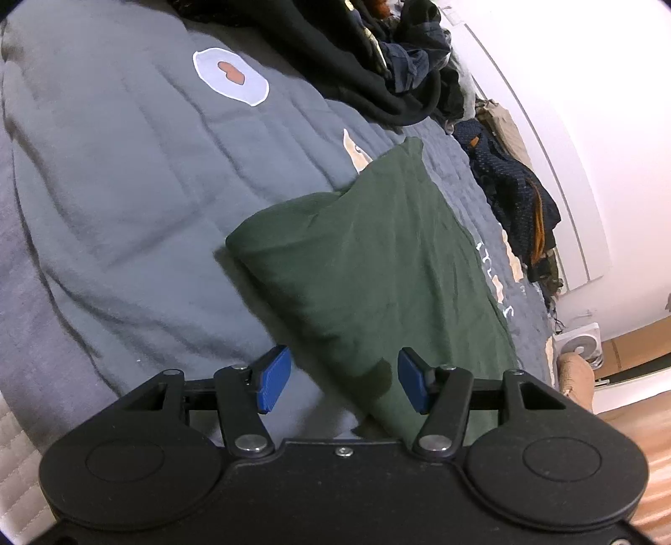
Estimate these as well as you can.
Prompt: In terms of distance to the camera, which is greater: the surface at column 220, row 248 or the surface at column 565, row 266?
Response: The surface at column 565, row 266

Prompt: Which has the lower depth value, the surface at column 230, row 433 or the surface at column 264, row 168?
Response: The surface at column 230, row 433

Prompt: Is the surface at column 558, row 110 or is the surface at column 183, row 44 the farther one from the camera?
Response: The surface at column 558, row 110

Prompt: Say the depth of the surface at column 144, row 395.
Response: 7.4 centimetres

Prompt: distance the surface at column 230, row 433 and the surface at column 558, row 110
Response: 192.3 centimetres

